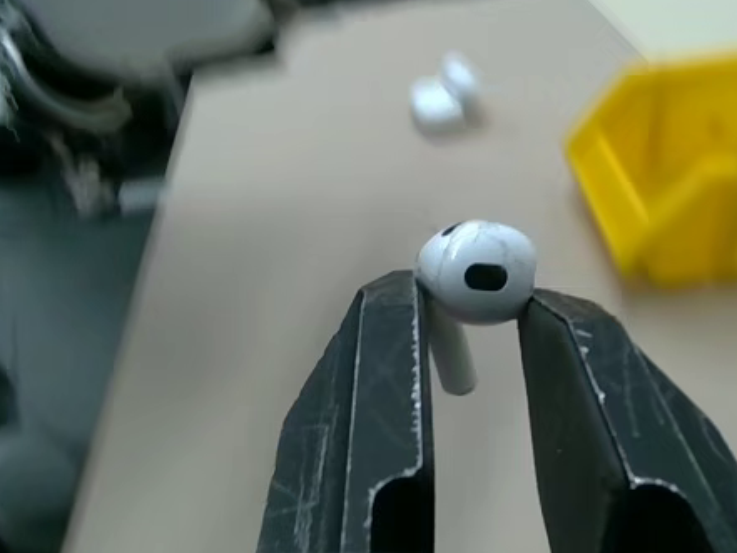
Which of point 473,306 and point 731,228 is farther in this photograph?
point 731,228

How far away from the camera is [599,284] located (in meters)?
0.329

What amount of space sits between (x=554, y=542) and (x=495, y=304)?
0.032 m

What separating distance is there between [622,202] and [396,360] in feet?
0.918

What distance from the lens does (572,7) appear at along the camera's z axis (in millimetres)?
623

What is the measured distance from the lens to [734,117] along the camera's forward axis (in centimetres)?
35.5

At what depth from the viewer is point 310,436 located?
0.063 meters

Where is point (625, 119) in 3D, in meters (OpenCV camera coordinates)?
(0.144, -0.088, 0.356)

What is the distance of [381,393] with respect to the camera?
0.065m

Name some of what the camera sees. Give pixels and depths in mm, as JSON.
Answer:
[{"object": "earbuds", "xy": [477, 271], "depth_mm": 91}]

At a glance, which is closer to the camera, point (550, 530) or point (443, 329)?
point (550, 530)

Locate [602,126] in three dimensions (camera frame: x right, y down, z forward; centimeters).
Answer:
(13.2, -8.5, 35.9)

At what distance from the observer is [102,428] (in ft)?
1.068

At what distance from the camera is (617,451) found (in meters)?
0.060

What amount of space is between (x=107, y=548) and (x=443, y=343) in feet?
0.748

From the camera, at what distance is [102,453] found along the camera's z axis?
1.030 ft

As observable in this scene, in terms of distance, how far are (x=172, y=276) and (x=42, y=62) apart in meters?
0.150

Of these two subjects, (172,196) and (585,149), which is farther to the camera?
(172,196)
